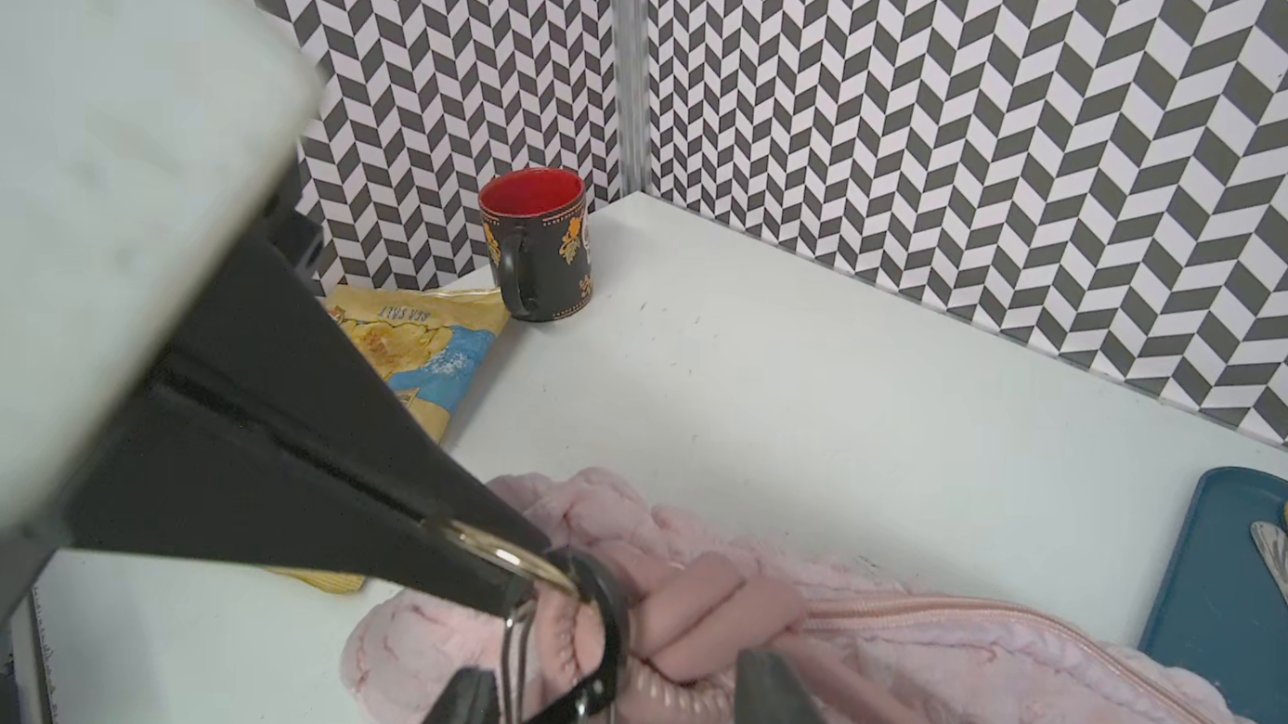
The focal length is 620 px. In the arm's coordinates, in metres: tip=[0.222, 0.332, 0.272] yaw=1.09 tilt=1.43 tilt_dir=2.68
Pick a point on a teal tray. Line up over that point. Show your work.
Teal tray: at (1220, 630)
Spot straight below the gripper: below the image
Offset right in the image ~ 0.338 m
Offset up in the image ~ 0.144 m
Image right, in the arm's axes = (cos(yaw), sin(yaw)) = (cos(1.09), sin(1.09)) = (0.462, 0.887)
Image up, in the arm's axes = (-sin(yaw), cos(yaw)) = (-0.887, 0.462)
Move = offset right * image right + offset up * image up = 0.338 * (0.462, 0.887) + 0.144 * (-0.887, 0.462) = (0.028, 0.366) m
Target = tip + move = (0.222, 0.332) + (0.028, 0.366) = (0.250, 0.698) m
Length of the move = sqrt(0.028**2 + 0.366**2) = 0.367 m
Lined up already (within 0.02 m)? 0.367 >= 0.02, so no
